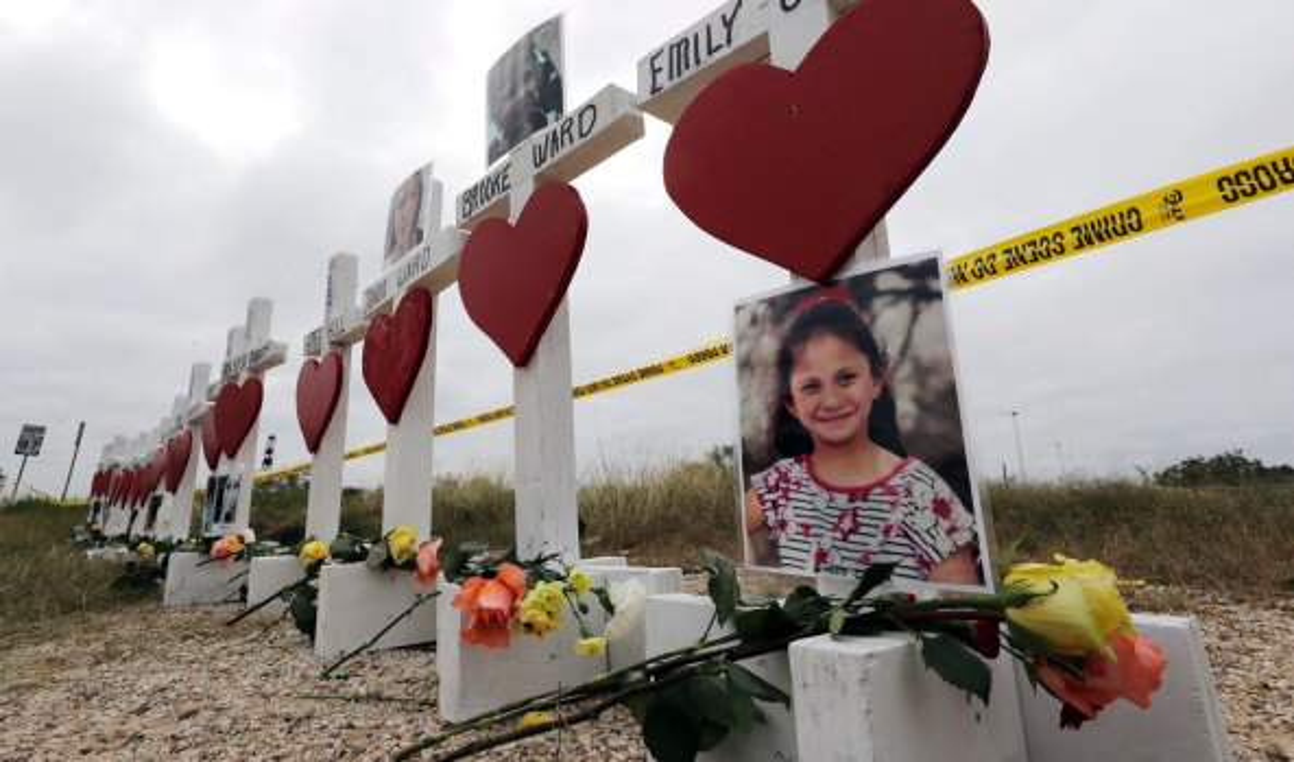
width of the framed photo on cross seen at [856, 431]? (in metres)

0.196

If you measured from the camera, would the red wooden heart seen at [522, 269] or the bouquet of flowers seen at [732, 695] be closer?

bouquet of flowers

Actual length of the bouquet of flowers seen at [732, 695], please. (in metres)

0.566

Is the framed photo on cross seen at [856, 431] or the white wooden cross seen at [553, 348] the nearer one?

framed photo on cross

